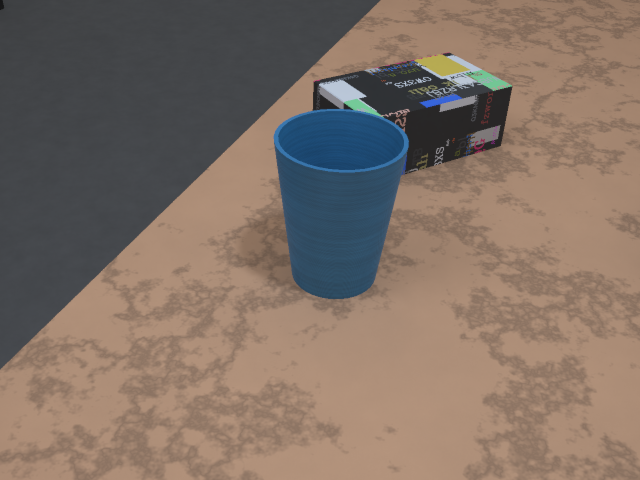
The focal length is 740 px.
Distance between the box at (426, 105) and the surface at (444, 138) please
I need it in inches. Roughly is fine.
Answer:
about 2 in
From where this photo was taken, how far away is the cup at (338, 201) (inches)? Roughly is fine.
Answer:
about 18 in
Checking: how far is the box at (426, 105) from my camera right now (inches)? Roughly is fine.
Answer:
about 26 in
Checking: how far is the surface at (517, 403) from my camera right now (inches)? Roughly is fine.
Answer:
about 18 in
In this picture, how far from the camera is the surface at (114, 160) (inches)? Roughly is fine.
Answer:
about 87 in
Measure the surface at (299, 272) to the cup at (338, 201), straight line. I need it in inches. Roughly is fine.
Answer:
about 3 in
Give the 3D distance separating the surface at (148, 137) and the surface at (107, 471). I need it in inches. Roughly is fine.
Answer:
about 80 in
